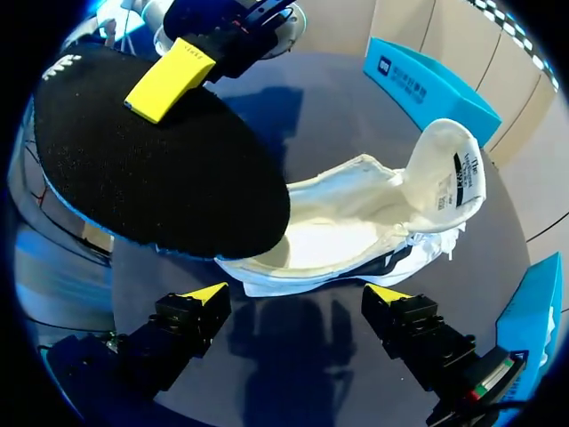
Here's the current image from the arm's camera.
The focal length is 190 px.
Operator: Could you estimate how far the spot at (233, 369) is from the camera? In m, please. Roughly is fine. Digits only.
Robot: 0.15
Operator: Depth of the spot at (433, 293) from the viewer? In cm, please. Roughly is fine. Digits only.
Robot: 19
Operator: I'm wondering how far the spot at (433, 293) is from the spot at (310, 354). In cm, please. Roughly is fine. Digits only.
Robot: 18
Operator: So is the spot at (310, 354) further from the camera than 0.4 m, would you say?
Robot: no
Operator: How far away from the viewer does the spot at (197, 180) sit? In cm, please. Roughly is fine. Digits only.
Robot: 6
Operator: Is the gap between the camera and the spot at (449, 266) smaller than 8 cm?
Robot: no
